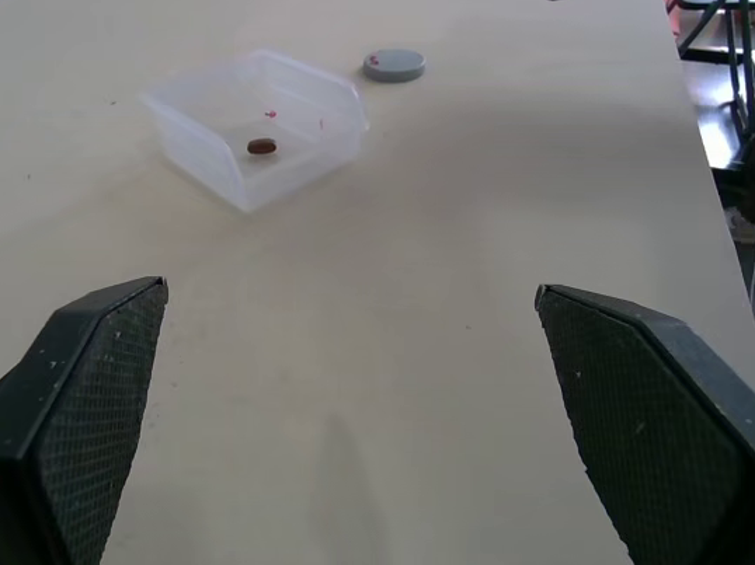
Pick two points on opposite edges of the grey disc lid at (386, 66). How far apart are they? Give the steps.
Real size ~ 5.2 cm
Edge pixels: (362, 66), (424, 66)
Apparent size = 424 - 362 = 62 px
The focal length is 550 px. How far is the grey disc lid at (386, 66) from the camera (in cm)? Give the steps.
Distance = focal length * real size / apparent size = 550 * 5.2 / 62 = 46.1 cm
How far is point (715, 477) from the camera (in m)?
0.059
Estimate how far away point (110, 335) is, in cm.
7.6
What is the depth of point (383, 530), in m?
0.184
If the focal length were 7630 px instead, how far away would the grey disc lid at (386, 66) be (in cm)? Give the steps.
Distance = focal length * real size / apparent size = 7630 * 5.2 / 62 = 639.9 cm
